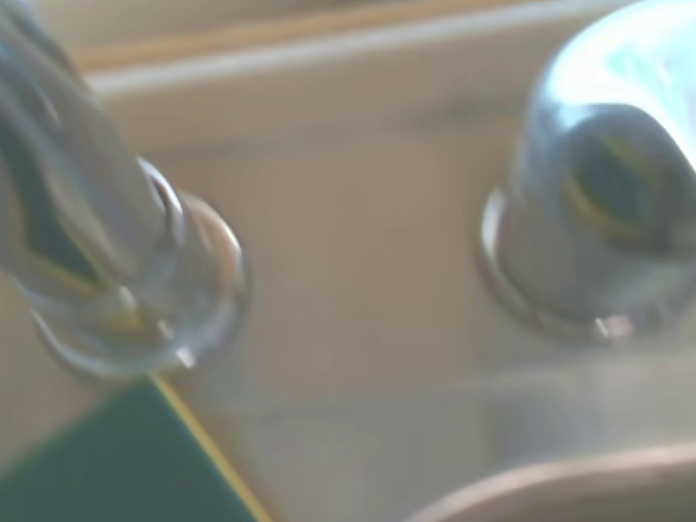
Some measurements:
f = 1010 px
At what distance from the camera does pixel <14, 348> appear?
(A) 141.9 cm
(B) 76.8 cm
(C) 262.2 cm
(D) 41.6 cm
D
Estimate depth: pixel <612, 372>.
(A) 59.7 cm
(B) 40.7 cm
B
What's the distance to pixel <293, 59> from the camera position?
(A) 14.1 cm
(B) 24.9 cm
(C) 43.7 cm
C
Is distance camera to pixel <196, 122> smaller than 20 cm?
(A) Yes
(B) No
B
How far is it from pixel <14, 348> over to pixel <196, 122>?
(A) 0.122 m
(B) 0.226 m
A
